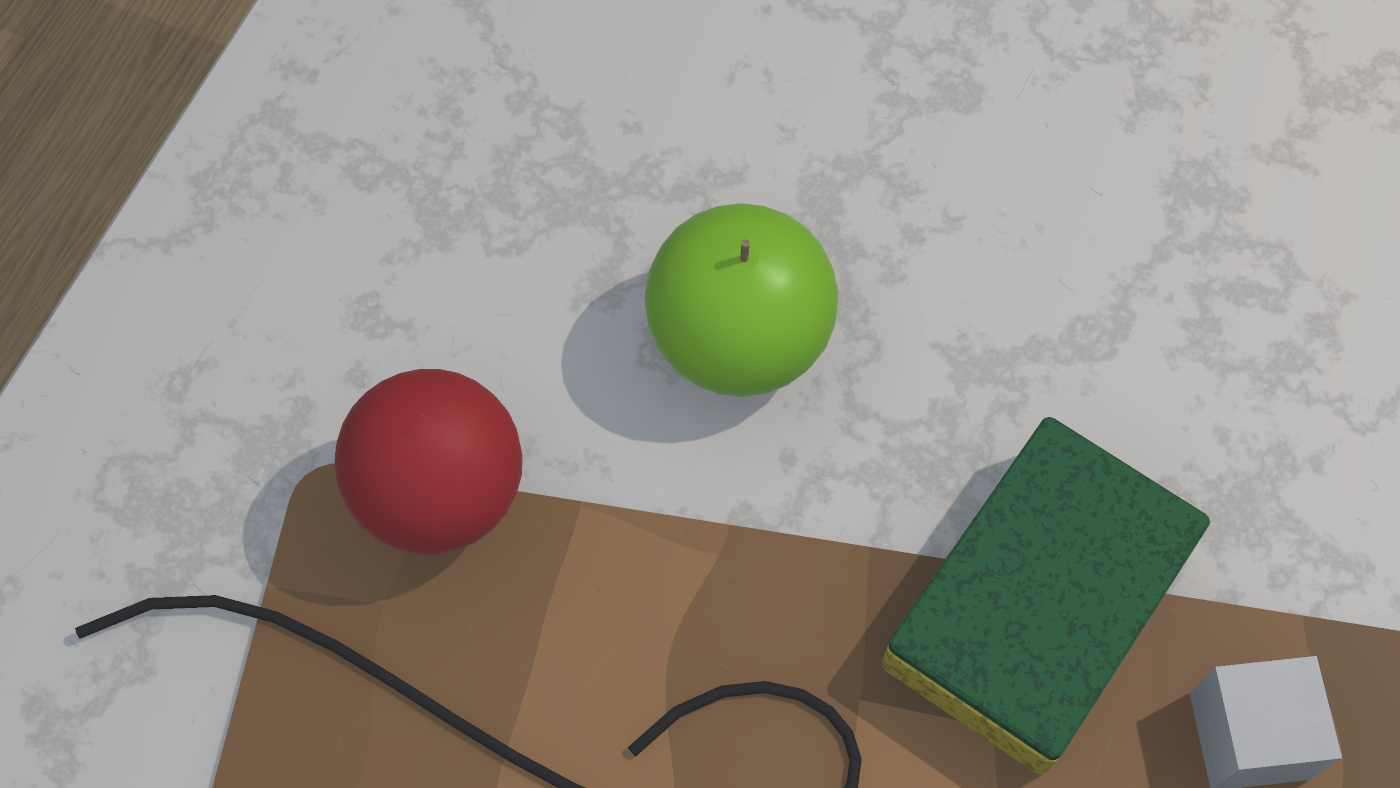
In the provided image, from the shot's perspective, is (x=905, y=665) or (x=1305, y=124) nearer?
(x=905, y=665)

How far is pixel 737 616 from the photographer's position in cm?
57.9

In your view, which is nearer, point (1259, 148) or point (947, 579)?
point (947, 579)

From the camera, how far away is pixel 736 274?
56.6 cm

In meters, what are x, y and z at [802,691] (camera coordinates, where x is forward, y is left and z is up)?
(0.566, -0.031, -0.090)

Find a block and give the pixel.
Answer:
[1264,723]

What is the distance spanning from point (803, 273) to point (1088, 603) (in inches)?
5.16

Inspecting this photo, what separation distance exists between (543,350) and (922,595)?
153 millimetres

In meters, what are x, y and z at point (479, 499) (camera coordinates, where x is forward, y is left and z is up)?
(0.548, 0.065, -0.031)

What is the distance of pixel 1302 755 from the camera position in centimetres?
53.3

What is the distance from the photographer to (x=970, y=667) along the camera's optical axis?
0.546 meters

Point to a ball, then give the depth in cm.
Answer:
(428, 461), 54.0 cm

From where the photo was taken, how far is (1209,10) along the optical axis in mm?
674

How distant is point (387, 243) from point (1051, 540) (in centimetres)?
24.3

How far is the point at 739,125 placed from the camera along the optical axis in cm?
65.3

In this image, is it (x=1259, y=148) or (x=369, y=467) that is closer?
(x=369, y=467)

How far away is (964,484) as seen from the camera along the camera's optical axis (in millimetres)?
600

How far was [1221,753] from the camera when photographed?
0.546 meters

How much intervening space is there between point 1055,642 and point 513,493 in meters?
0.168
